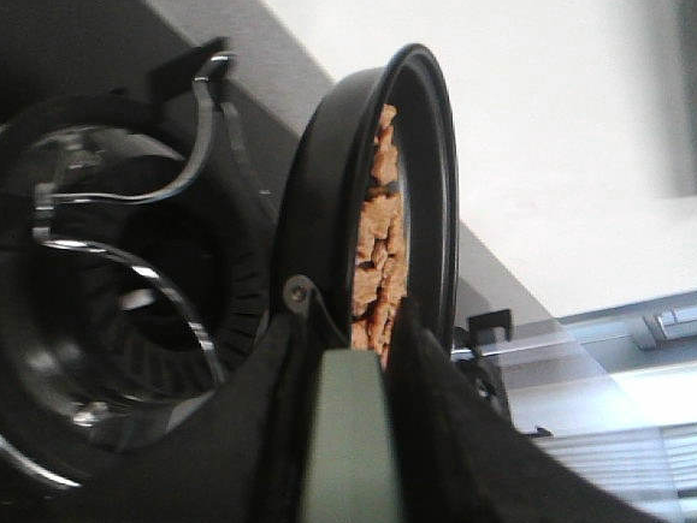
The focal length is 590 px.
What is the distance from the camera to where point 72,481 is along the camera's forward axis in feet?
0.753

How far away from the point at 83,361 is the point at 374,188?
0.421 ft

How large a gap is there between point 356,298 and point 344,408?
0.402 ft

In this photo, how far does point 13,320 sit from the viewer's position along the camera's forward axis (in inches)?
8.57

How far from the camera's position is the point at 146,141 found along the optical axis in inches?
11.67

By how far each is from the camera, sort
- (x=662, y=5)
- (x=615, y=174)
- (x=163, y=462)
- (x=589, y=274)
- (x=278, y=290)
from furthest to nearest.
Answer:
1. (x=589, y=274)
2. (x=615, y=174)
3. (x=662, y=5)
4. (x=278, y=290)
5. (x=163, y=462)

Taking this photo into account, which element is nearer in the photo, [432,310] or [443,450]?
[443,450]

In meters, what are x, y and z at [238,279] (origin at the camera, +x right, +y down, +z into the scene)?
(-0.056, 0.009, 0.301)

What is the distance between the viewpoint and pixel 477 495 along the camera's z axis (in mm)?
64

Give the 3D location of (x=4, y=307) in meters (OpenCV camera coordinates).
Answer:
(-0.123, 0.016, 0.215)

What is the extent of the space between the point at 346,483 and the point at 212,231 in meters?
0.234

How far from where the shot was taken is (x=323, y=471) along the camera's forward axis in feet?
0.260

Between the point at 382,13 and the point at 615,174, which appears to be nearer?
the point at 382,13

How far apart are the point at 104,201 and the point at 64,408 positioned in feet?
0.261

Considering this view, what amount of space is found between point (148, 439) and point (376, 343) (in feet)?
0.366

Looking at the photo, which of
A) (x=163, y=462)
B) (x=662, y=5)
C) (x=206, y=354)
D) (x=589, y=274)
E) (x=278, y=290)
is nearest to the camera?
(x=163, y=462)

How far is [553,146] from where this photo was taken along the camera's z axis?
65.2cm

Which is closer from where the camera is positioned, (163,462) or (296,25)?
(163,462)

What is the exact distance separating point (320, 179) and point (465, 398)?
0.252 ft

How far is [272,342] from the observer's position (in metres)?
0.104

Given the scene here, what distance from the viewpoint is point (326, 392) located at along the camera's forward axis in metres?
0.093

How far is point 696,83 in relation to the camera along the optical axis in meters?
0.562

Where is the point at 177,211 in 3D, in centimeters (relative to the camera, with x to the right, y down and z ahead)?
(-8.1, -2.4, 28.1)
